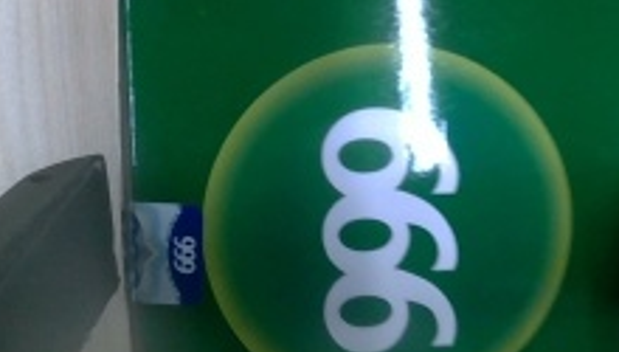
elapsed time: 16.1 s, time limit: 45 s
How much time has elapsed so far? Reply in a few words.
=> 16.1 s
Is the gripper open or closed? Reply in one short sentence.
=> It can't be told for sure, because only one dark finger-like part is clearly in view, at the left.
I'd like to know the distance between the spot at pixel [302, 350] and the green box at [381, 218]. I need it in mm. Roughly is fine.
=> About 21 mm
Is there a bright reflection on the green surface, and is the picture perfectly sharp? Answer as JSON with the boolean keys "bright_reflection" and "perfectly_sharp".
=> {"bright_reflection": true, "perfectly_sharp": false}
What is the distance between the camera and the spot at pixel [49, 240]? I need it in mm. Roughly is fine.
=> About 77 mm
What's the camera's distance to the green box at [381, 218]? I need it in mm. Roughly is fine.
=> About 81 mm
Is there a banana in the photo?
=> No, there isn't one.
